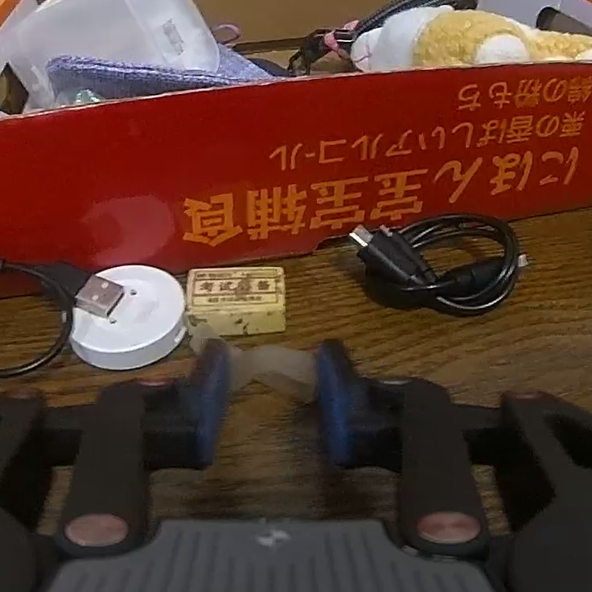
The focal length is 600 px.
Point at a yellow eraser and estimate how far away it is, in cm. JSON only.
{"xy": [236, 302], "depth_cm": 18.3}
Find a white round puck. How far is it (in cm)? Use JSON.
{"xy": [126, 326], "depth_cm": 17.9}
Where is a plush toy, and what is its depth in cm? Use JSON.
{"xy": [479, 39], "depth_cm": 21.5}
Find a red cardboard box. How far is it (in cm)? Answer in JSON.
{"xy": [310, 169], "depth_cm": 19.4}
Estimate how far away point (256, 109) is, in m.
0.177
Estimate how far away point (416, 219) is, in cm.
21.6
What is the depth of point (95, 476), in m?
0.070
